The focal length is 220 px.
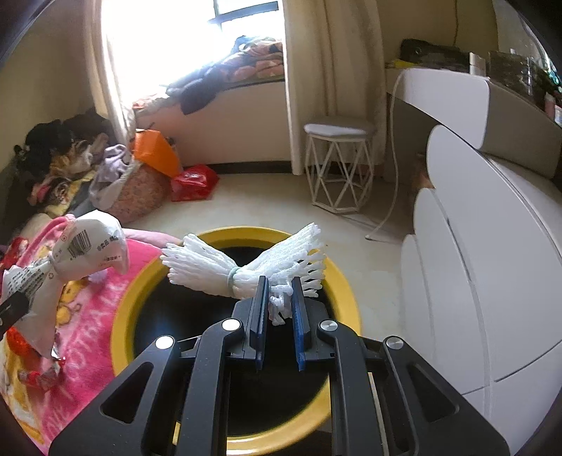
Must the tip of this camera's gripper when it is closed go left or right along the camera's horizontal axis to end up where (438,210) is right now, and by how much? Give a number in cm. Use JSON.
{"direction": "right", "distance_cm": 40.5}

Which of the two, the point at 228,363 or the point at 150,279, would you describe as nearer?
the point at 228,363

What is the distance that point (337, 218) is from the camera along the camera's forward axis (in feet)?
3.543

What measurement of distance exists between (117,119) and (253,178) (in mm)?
1321

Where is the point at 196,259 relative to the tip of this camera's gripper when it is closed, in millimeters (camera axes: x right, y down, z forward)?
(-72, -12, 44)

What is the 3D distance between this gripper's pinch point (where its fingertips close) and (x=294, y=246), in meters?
0.029

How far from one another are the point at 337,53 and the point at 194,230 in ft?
4.131

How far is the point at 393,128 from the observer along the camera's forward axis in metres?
0.998

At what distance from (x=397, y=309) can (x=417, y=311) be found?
15.6 cm

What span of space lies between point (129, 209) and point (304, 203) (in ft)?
3.955

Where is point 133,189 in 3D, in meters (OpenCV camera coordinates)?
(-1.005, -0.283, 1.215)

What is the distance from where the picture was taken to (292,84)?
86.7 cm

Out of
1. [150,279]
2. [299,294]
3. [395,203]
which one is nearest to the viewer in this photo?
[299,294]

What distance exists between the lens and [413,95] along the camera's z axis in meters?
0.519

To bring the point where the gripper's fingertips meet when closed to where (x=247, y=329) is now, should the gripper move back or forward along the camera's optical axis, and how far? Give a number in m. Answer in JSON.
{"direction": "back", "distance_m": 0.052}

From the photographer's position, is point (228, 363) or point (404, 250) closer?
point (228, 363)

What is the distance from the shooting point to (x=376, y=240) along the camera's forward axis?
3.051 ft

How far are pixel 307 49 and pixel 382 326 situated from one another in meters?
1.251

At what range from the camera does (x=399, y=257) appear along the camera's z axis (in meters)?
0.834

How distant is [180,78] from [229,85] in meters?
0.479

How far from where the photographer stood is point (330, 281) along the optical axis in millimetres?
218

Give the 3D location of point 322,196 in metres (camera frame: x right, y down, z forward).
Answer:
(0.244, -0.193, 1.193)

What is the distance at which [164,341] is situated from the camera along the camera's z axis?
6.3 cm

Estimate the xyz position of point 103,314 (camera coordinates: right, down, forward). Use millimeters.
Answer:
(-267, 127, 226)

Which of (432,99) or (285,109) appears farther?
(285,109)

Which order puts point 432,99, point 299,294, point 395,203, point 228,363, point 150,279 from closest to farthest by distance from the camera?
1. point 228,363
2. point 299,294
3. point 150,279
4. point 432,99
5. point 395,203

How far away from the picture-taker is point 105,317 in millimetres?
223
